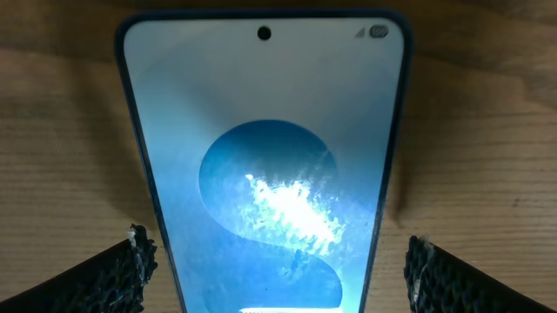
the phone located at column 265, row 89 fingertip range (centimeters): 6
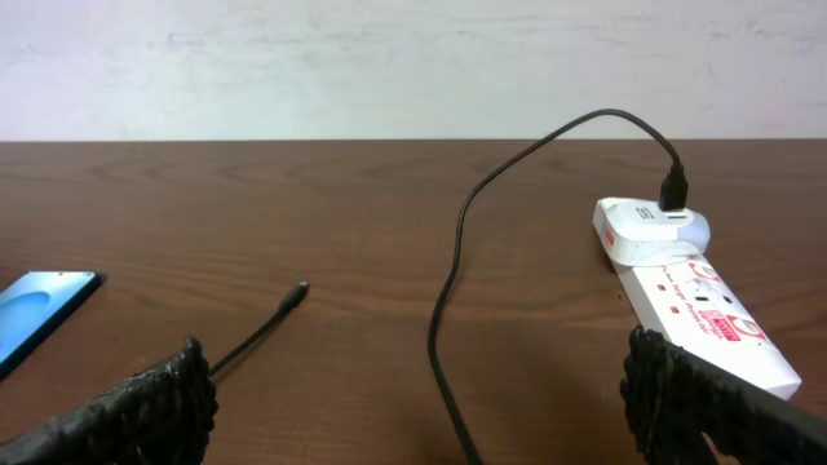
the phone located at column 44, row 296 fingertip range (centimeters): 40
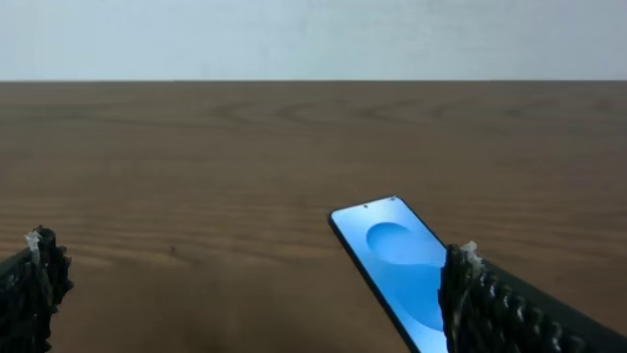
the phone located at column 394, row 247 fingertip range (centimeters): 26
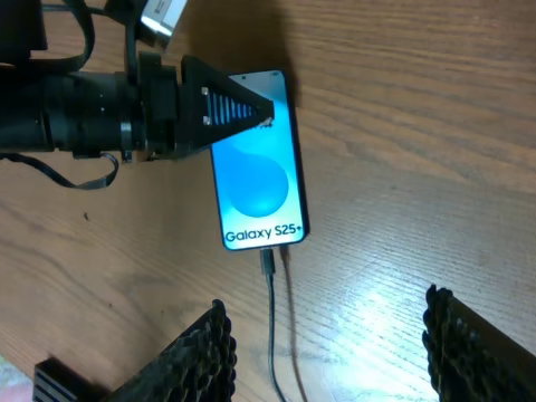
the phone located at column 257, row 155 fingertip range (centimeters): 24
